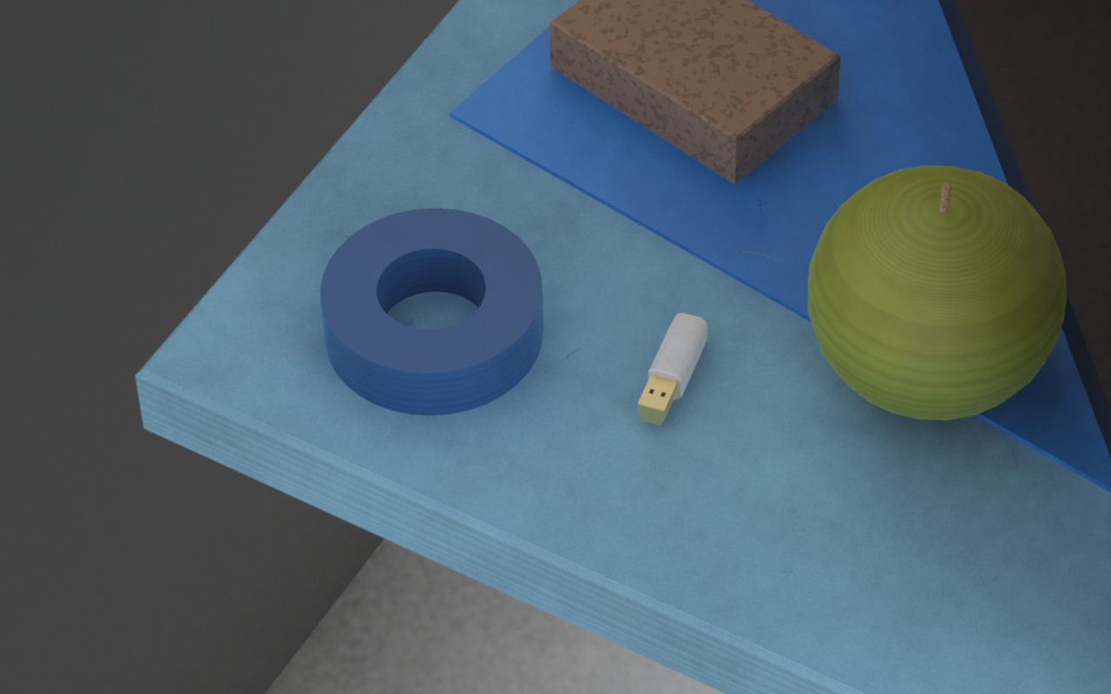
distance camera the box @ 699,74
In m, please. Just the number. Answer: 1.064
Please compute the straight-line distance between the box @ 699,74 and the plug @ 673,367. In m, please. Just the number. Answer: 0.111
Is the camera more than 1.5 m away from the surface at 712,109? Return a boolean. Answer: false
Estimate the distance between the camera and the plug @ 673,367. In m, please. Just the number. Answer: 1.001
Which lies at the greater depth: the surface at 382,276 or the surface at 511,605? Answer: surface at 511,605
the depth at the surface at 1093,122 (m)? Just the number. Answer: 1.055
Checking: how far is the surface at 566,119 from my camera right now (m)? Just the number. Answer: 1.082
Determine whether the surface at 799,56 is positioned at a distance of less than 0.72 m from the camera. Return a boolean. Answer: false
